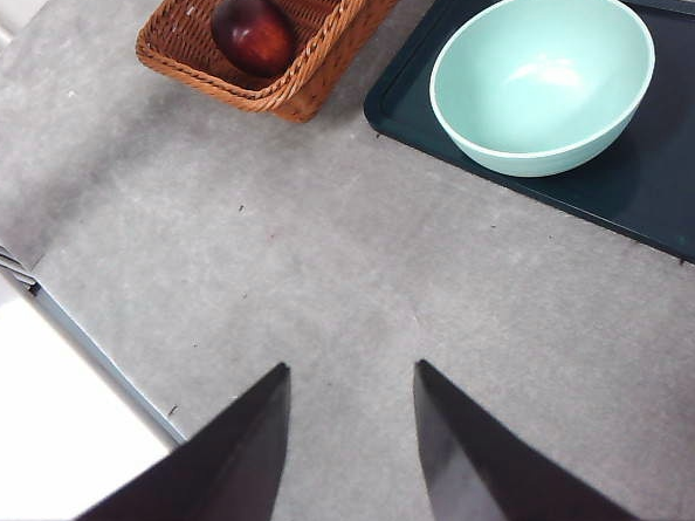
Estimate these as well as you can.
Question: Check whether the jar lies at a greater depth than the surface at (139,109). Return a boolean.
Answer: I can't answer that: there isn't a jar in the photo.

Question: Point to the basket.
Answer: (295,84)

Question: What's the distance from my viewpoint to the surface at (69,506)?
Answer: 36.8 cm.

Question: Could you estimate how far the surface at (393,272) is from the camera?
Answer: 34.6 cm.

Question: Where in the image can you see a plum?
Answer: (253,33)

